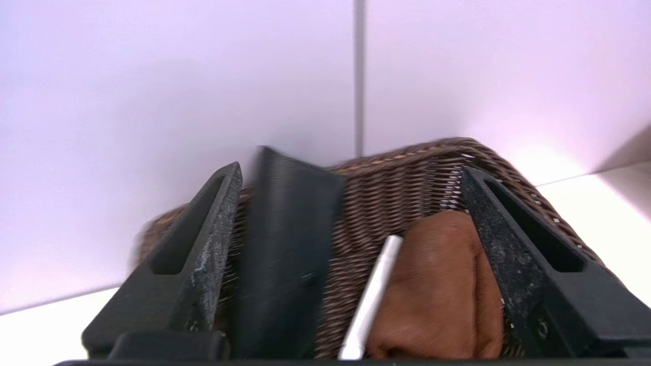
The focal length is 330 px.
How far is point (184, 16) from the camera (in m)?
0.174
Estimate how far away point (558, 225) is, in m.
0.225
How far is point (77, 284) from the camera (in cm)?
31.5
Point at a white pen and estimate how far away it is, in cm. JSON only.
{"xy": [374, 300], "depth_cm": 28.4}
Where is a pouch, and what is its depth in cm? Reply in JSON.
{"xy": [285, 254], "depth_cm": 21.9}
